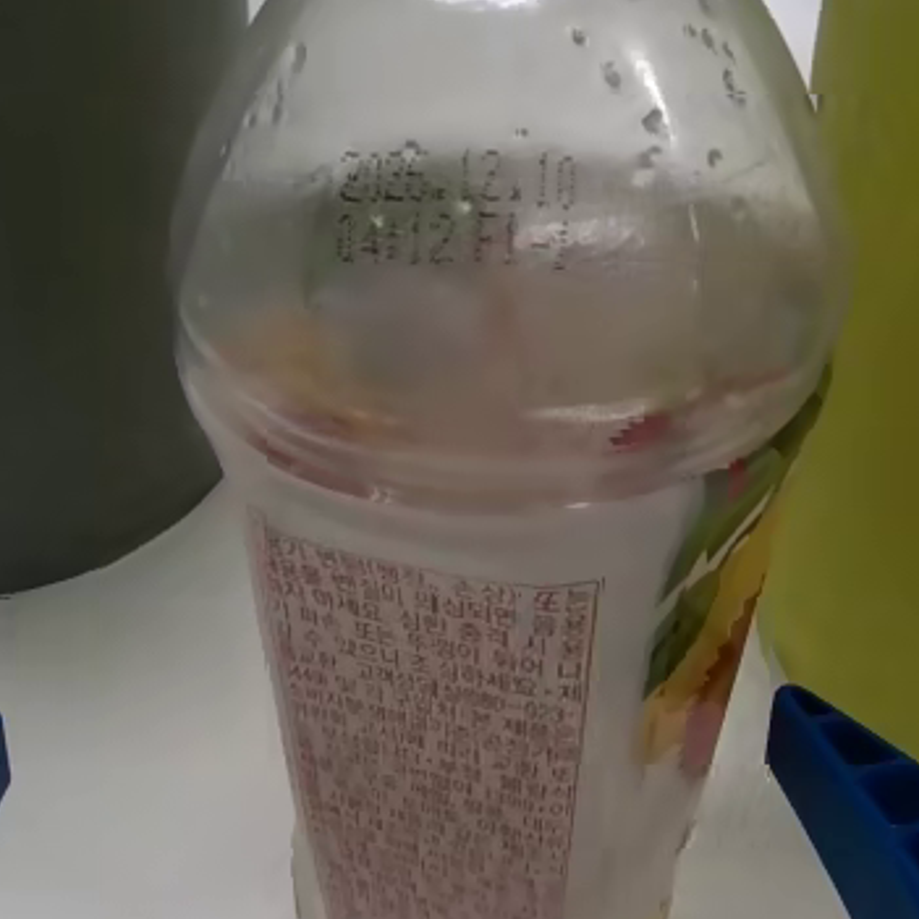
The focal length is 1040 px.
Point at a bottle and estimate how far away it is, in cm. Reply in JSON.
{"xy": [509, 291], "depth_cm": 8.0}
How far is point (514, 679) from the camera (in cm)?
10.2
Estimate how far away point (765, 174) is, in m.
0.086
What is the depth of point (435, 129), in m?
0.079
